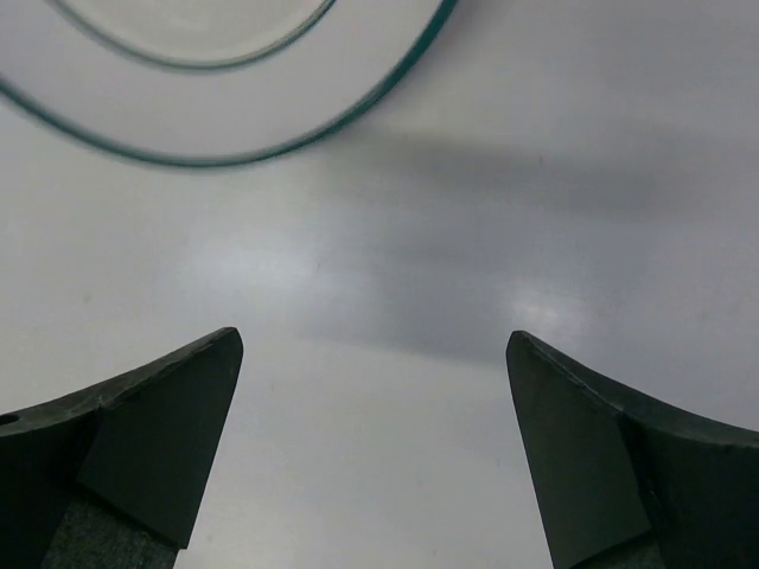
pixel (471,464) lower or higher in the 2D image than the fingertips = lower
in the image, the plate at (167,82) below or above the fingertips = above
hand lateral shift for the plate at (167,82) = 70 mm to the left
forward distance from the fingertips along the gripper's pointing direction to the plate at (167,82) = 77 mm
